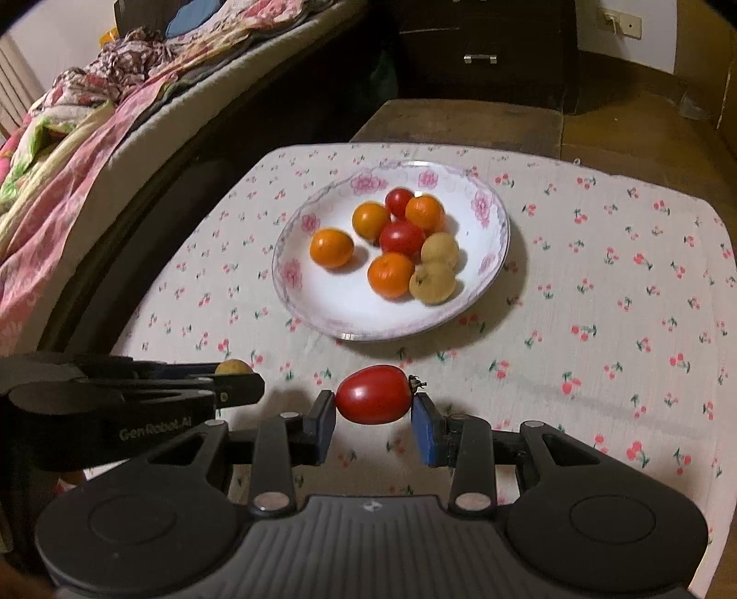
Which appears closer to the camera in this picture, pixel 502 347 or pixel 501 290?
pixel 502 347

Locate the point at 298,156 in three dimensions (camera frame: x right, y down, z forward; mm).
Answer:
(-99, -221, 420)

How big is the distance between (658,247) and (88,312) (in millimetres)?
586

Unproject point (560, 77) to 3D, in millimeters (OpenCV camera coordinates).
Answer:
(522, -672, 663)

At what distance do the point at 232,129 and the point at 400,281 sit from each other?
1.382 feet

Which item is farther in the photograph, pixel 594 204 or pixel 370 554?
pixel 594 204

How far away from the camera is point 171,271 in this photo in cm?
35.9

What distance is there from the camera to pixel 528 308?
0.225 m

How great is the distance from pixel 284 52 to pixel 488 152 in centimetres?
46.9

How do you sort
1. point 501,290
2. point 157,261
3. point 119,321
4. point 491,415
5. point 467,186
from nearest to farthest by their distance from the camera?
point 491,415, point 501,290, point 467,186, point 119,321, point 157,261

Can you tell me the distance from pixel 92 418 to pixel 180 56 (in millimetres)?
678

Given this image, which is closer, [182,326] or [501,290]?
[501,290]

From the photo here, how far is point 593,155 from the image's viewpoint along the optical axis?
0.650 m

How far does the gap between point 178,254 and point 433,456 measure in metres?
0.399

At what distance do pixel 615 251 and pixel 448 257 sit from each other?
0.475ft

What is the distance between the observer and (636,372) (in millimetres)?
176

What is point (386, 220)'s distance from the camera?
0.267 meters

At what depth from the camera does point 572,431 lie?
0.175 meters

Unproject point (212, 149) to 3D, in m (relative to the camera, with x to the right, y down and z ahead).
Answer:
(-0.236, -0.253, 0.425)

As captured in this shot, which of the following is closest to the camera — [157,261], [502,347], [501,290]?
[502,347]

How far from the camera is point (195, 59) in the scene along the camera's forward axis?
38.2 centimetres

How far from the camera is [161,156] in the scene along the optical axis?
1.173 ft

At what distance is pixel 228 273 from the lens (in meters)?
0.328
